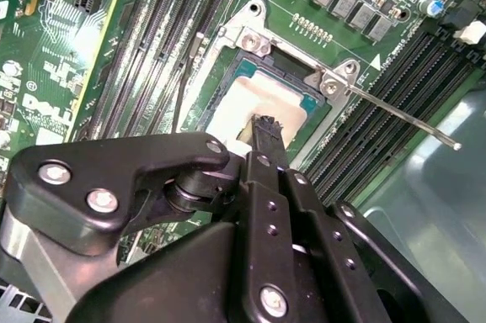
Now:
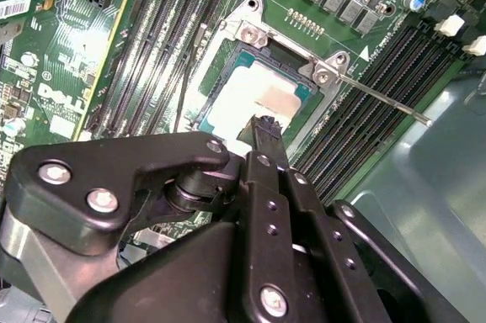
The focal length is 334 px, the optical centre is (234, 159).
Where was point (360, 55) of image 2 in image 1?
[371, 63]
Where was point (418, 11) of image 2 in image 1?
[435, 16]
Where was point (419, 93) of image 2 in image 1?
[435, 105]
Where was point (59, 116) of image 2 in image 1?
[46, 128]
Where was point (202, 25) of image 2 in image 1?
[198, 34]
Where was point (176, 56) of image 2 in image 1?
[171, 65]
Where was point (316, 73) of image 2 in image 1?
[323, 83]
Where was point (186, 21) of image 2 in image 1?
[182, 27]
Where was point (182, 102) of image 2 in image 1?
[178, 113]
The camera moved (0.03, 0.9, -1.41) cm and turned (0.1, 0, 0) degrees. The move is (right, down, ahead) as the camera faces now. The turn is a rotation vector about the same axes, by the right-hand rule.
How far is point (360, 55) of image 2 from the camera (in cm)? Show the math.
In image 1: (371, 63)
Lens distortion: small
Corrected for the turn = (371, 63) rotated by (-0.1, 0, 0) degrees = (371, 64)
Disparity in x = 371 − 360 = 11 px
Pixels from centre = 371 − 234 = 137 px
Depth = (focal length × move right − pixels from centre × move ahead) / disparity = (334 × 0.03 − 137 × (-1.41)) / 11 = (10.02 − (-193.17)) / 11 = 203.19 / 11 = 18.5 cm
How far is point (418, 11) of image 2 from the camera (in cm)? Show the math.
In image 1: (435, 16)
Lens distortion: small
Corrected for the turn = (435, 16) rotated by (-0.1, 0, 0) degrees = (435, 17)
Disparity in x = 435 − 418 = 17 px
Pixels from centre = 435 − 234 = 201 px
Depth = (focal length × move right − pixels from centre × move ahead) / disparity = (334 × 0.03 − 201 × (-1.41)) / 17 = (10.02 − (-283.41)) / 17 = 293.43 / 17 = 17.3 cm
